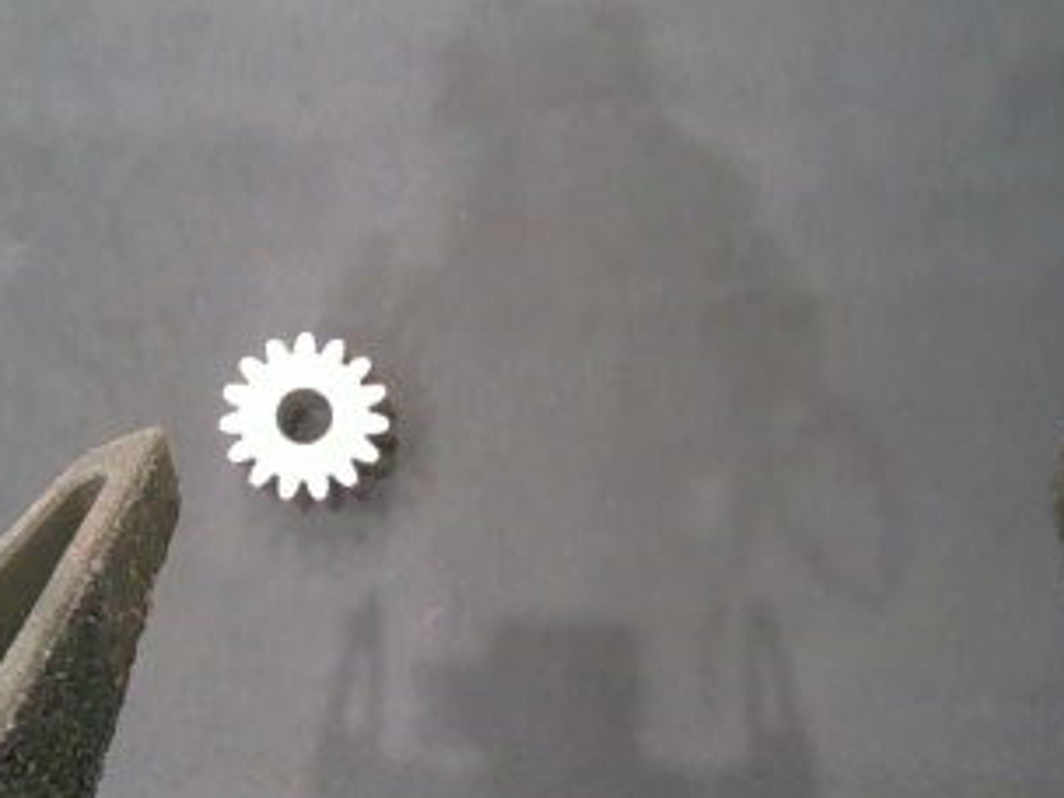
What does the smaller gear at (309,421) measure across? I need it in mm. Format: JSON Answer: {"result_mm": 41}
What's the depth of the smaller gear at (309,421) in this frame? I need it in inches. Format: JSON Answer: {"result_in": 11.9}
